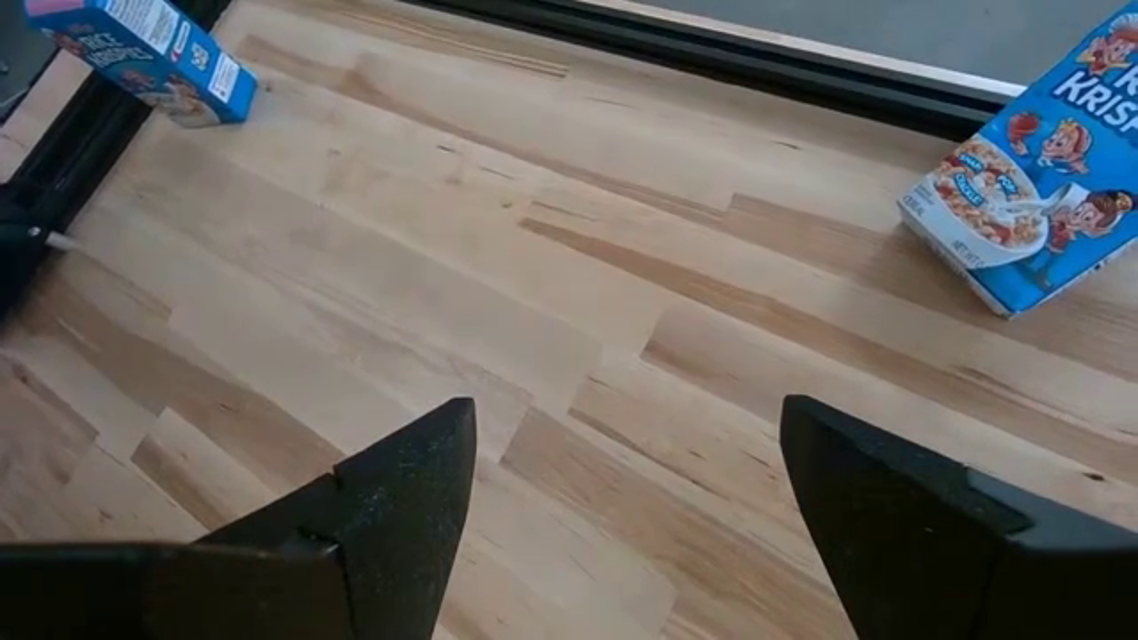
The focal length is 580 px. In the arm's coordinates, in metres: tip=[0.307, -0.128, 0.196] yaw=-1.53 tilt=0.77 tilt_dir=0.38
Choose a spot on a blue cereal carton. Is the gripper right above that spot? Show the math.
Blue cereal carton: pixel (1021, 207)
Spot straight below the gripper: (727, 493)
Offset right in the image ≈ 0.140 m
Offset up in the image ≈ 0.113 m
Image right, in the arm's axes = (cos(yaw), sin(yaw)) = (cos(-1.53), sin(-1.53)) = (0.041, -0.999)
Image up, in the arm's axes = (-sin(yaw), cos(yaw)) = (0.999, 0.041)
Move = offset right · image right + offset up · image up = 0.140 · (0.041, -0.999) + 0.113 · (0.999, 0.041) = (0.119, -0.135) m
Target = tip + move = (0.307, -0.128) + (0.119, -0.135) = (0.426, -0.263) m
Distance to move = √(0.119² + (-0.135)²) = 0.180 m
Lined up (within 0.02 m)? 0.180 ≥ 0.02, so no
